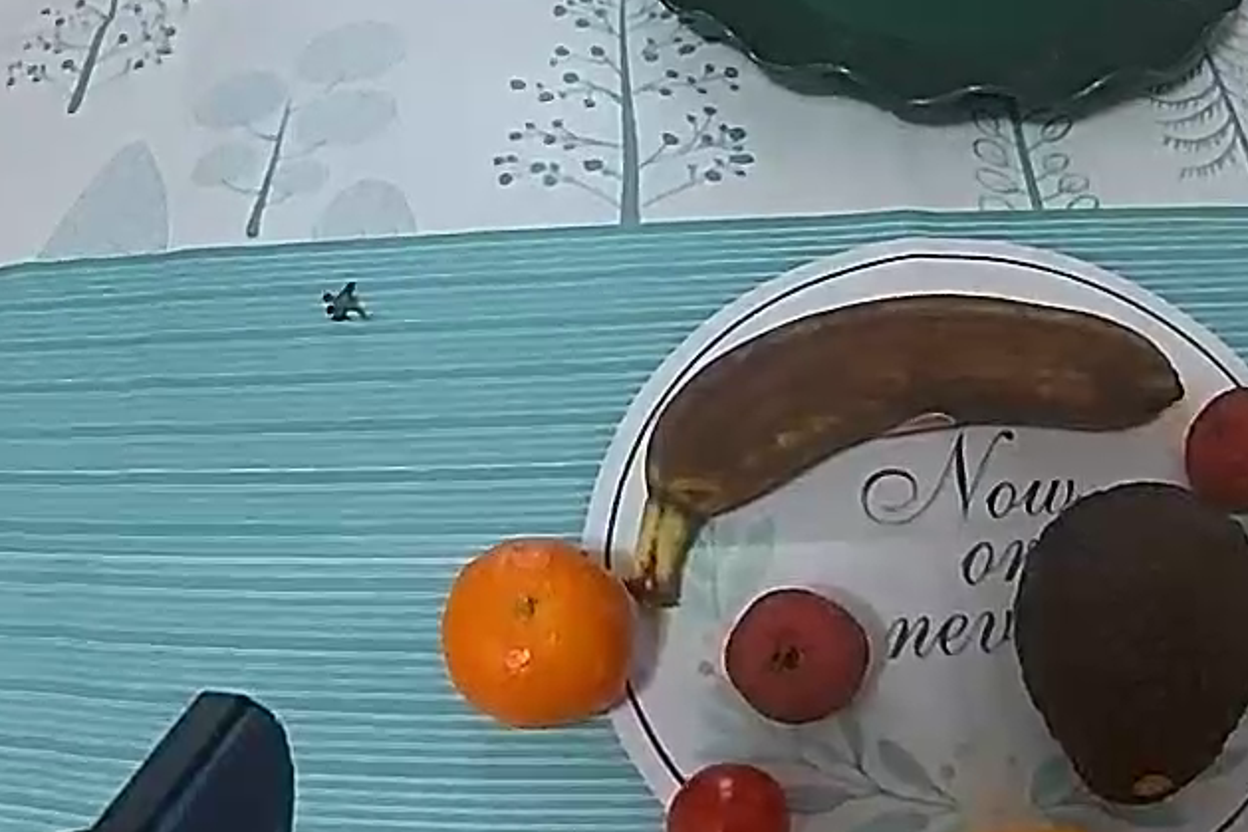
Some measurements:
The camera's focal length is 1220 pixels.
- Would pushing the orange at [538, 628] away from the brown banana send it rightward in this image?
= no
- Seen from the reverse side of a transparent slide of this photo, which side of the orange at [538, 628] is the brown banana on: right or left?
= left
